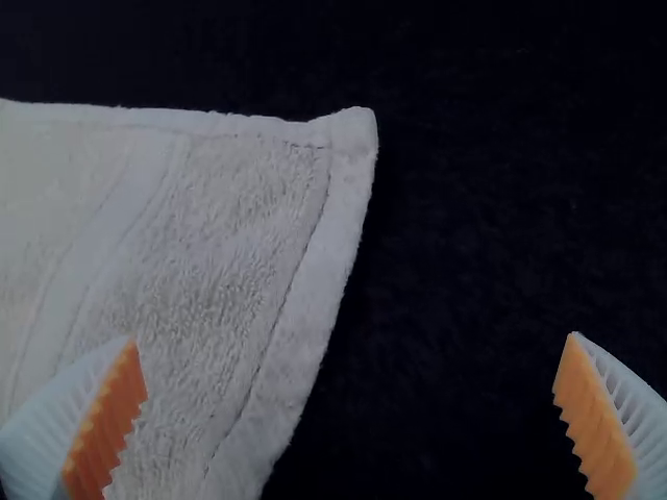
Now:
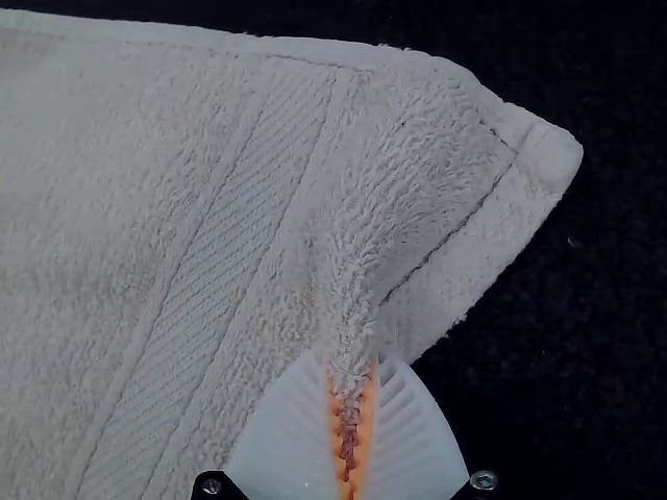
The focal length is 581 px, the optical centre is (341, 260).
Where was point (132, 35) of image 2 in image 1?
[55, 110]
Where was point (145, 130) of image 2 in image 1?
[64, 188]
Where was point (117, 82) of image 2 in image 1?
[44, 150]
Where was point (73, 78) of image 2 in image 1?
[12, 149]
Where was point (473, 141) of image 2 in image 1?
[294, 168]
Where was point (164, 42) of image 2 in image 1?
[77, 114]
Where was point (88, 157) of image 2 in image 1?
[25, 212]
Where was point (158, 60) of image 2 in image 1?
[73, 130]
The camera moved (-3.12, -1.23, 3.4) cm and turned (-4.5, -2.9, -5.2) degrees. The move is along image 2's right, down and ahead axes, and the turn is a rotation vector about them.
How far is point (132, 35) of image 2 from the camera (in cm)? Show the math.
Match in image 1: (55, 110)
Lens distortion: too large to triangulate
Depth by eye ≈ 17.1 cm
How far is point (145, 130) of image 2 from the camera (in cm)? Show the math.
Match in image 1: (64, 188)
Lens distortion: too large to triangulate
Depth by eye ≈ 15.2 cm
